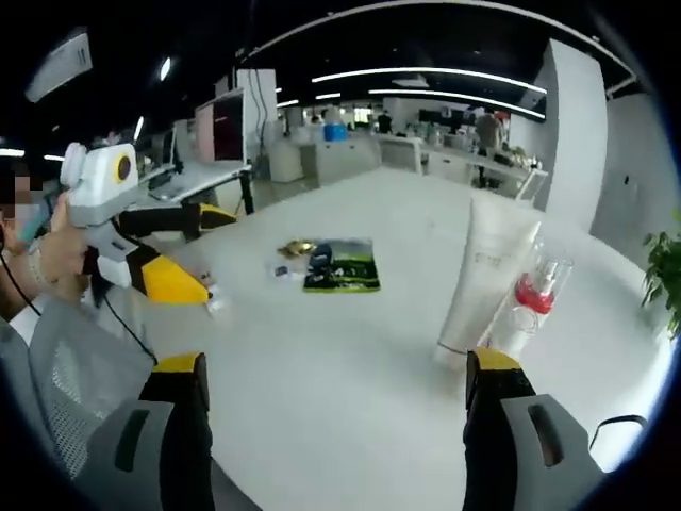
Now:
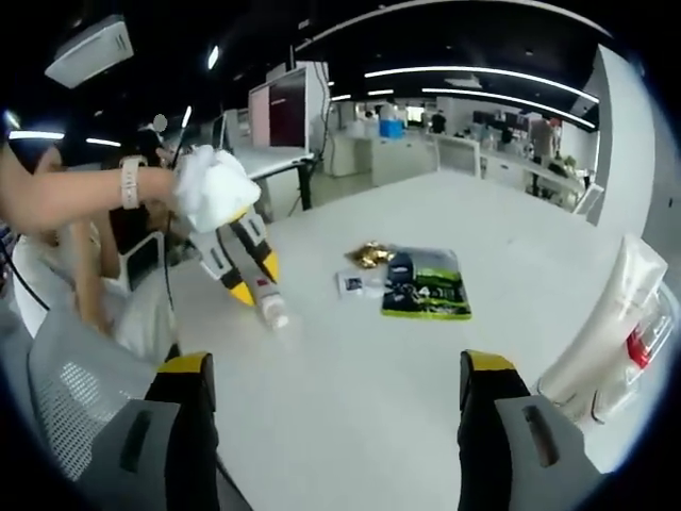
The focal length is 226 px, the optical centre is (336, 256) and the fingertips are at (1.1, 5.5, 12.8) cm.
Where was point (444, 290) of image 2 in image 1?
[357, 269]
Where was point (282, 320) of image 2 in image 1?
[218, 304]
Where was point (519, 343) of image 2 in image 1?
[422, 306]
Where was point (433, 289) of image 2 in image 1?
[347, 269]
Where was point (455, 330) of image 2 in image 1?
[367, 300]
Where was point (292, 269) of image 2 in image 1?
[230, 264]
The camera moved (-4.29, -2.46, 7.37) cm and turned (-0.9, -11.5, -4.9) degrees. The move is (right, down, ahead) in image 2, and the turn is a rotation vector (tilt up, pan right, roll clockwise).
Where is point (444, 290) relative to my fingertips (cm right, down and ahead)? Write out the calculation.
Same point in image 1: (357, 269)
Lens distortion: too large to triangulate
Depth ≈ 28.5 cm
Right of the camera ≈ 14.9 cm
Down from the camera ≈ 4.7 cm
Offset = (right, down, depth) - fingertips = (14.9, 4.7, 28.5) - (1.1, 5.5, 12.8) = (13.8, -0.8, 15.7) cm
Between the fingers? no
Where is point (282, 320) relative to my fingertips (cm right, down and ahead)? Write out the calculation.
Same point in image 1: (218, 304)
Lens distortion: large, but it mostly cancels out here
With the camera's turn undone = (218, 304) rotated by (0.9, 11.5, 4.9) degrees = (268, 289)
Parallax in y = 289 - 320 = -31 px
Pixels from centre = 289 - 256 = 33 px
Depth = (focal length · move down - pixels from centre · move ahead) / parallax = (226 · (-2.46) - 33 · 7.37) / (-31) = (-555.96 - 243.21) / (-31) = -799.17 / (-31) = 25.8 cm
Right of the camera ≈ -6.5 cm
Down from the camera ≈ 7.7 cm
Offset = (right, down, depth) - fingertips = (-6.5, 7.7, 25.8) - (1.1, 5.5, 12.8) = (-7.6, 2.2, 13.0) cm
Between the fingers? no
